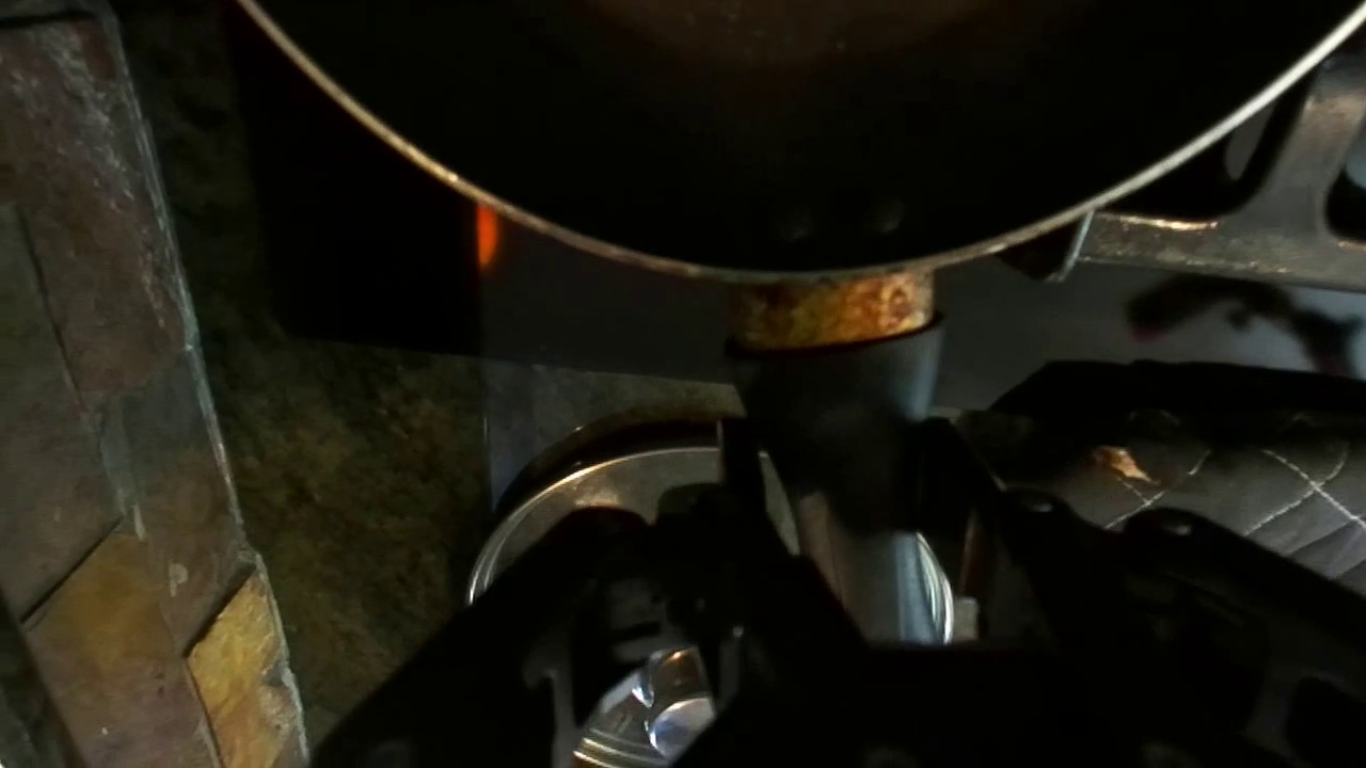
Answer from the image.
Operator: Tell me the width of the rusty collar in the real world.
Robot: 11 mm
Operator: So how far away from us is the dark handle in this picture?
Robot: 144 mm
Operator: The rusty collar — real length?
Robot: 36 mm
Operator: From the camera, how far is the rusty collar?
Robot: 138 mm
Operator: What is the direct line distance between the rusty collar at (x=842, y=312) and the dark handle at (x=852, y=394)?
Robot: 16 mm
